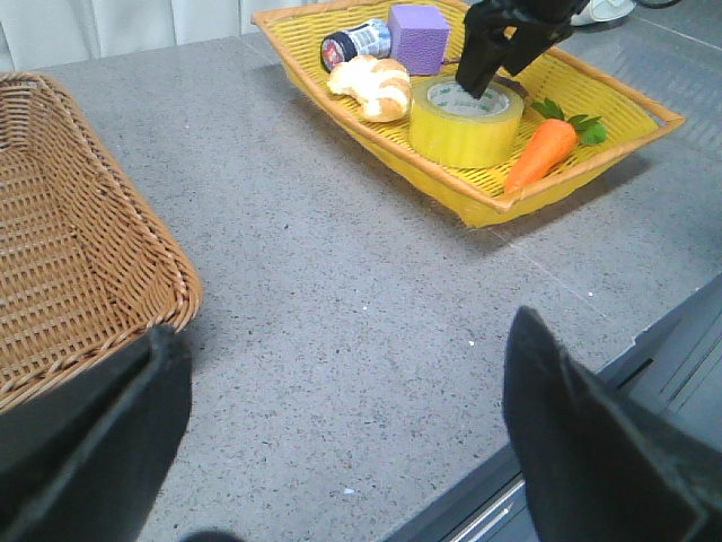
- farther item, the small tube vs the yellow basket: the small tube
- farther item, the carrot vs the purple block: the purple block
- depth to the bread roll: 58 cm
